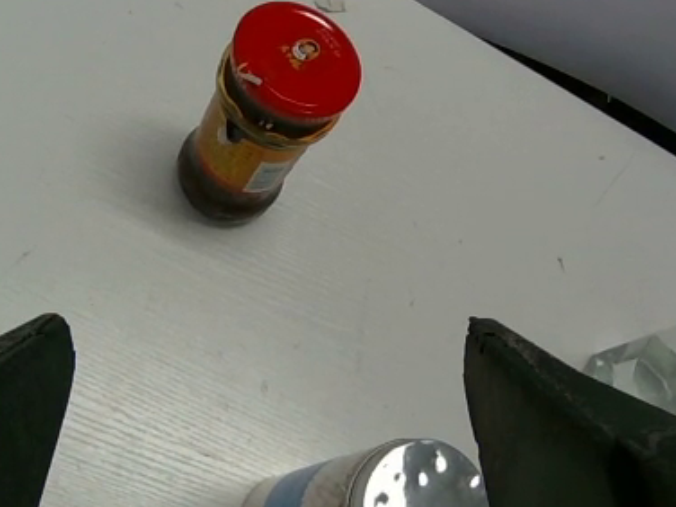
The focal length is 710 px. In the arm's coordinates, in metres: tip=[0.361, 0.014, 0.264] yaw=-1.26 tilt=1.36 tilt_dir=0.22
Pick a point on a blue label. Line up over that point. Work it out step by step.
Blue label: at (290, 495)
Going straight down, the gripper lands at: (90, 487)
Gap right in the picture ≈ 0.078 m
Gap up in the picture ≈ -0.008 m
Picture right, in the arm's axes = (cos(yaw), sin(yaw)) = (cos(-1.26), sin(-1.26)) = (0.306, -0.952)
Picture up, in the arm's axes = (-sin(yaw), cos(yaw)) = (0.952, 0.306)
Move = gap right * picture right + gap up * picture up = 0.078 * (0.306, -0.952) + (-0.008) * (0.952, 0.306) = (0.016, -0.077) m
Target = tip + move = (0.361, 0.014) + (0.016, -0.077) = (0.377, -0.063) m
Distance to move = sqrt(0.016^2 + (-0.077)^2) = 0.079 m
Lined up to begin with (within 0.02 m)? 0.079 >= 0.02, so no
